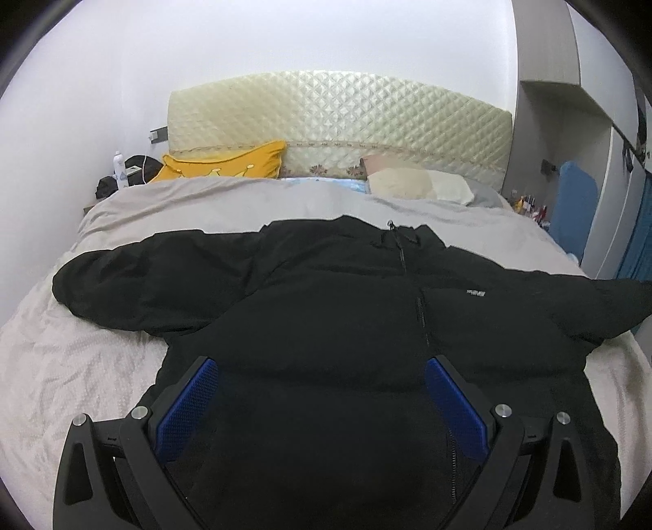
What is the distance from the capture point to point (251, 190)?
2.399 feet

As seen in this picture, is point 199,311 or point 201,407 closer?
point 201,407

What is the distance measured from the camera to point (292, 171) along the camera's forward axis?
1.060m

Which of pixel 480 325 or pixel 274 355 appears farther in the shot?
pixel 480 325

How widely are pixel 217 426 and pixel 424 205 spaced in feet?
2.468

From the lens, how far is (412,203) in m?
0.700

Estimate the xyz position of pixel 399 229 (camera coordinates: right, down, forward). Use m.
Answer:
(0.143, -0.101, 0.443)

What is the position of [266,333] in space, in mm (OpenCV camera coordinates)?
(-56, 50, 244)

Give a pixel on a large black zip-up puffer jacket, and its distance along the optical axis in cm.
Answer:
(326, 306), 27.3 cm

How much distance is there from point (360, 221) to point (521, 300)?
1.064 ft

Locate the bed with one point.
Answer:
[61, 367]

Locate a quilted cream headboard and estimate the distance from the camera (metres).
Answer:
[346,118], 0.922 metres

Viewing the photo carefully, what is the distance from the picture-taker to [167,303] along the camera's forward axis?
10.51 inches

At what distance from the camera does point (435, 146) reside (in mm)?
940

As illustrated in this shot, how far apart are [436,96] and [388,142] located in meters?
0.345

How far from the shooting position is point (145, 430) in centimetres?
5.5

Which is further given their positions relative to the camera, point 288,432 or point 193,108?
point 193,108

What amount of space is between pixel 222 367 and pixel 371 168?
95.0 centimetres

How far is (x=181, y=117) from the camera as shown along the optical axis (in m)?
0.880

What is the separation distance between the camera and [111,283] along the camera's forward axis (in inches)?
10.97

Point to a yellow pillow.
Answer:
[228, 161]
